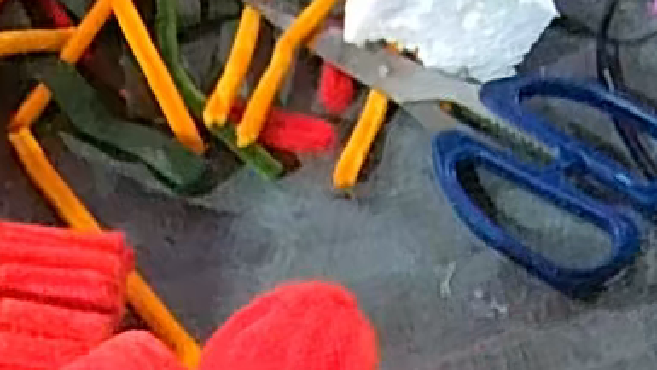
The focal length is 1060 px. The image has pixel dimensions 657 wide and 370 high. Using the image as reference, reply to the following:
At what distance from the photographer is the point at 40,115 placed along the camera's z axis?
14.20 inches

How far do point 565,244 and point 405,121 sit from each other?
2.80 inches

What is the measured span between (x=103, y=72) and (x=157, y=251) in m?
0.074

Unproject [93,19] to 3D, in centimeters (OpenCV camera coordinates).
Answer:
(-8.3, -5.8, 37.8)

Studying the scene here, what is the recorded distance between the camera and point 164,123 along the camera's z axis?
1.181 feet

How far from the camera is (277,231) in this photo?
13.48 inches

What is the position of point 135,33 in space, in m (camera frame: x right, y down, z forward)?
(-0.067, -0.052, 0.370)

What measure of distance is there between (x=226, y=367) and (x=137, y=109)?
167 millimetres

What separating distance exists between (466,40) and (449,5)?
18 millimetres

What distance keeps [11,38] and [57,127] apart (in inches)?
1.44

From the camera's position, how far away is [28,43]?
37.0cm

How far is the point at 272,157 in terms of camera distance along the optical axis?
356 mm

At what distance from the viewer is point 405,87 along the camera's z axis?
378 mm

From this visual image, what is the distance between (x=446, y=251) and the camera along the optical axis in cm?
33.7

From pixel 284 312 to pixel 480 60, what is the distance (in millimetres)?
175

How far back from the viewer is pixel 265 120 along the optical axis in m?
0.361

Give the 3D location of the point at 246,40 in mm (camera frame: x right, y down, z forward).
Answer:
(-30, -53, 390)

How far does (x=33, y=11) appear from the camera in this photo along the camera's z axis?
15.23 inches
